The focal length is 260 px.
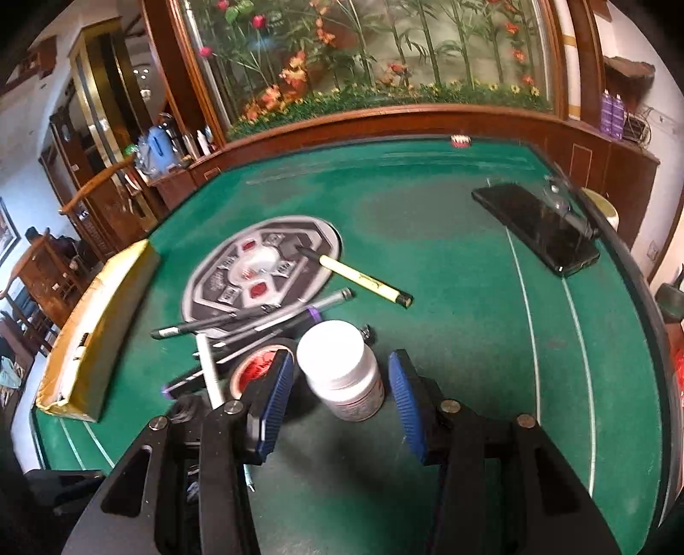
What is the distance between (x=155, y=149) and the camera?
4.092ft

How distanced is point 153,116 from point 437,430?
254.4cm

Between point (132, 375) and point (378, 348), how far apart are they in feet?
0.830

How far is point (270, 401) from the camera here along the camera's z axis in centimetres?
8.1

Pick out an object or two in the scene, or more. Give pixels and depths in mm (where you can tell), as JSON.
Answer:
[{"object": "round grey control panel", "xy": [261, 269], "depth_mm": 268}, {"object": "black phone", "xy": [539, 226], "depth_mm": 207}, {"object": "yellow box", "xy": [98, 325]}, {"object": "yellow-cream pen", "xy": [364, 278], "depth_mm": 213}, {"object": "tape roll", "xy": [257, 367], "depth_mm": 163}, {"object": "white bottle", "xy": [342, 372], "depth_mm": 104}]

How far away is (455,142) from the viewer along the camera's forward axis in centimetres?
41.4

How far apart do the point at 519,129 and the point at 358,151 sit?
0.896 meters

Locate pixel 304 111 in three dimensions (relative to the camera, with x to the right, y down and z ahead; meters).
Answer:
(-0.181, -0.873, 1.083)

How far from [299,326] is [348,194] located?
22.7cm

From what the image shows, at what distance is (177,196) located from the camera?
142.2 centimetres

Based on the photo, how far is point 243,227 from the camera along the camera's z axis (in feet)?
1.163

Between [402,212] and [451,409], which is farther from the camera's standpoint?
[402,212]

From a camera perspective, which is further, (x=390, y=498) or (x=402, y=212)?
(x=402, y=212)

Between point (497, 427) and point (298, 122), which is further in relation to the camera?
point (298, 122)

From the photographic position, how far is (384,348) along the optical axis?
0.172 m

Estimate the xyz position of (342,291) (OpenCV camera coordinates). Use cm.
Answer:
(0.1, 0.3, 21.0)

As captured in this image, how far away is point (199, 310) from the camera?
9.74 inches

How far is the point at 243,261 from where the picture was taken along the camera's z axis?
28.9 cm
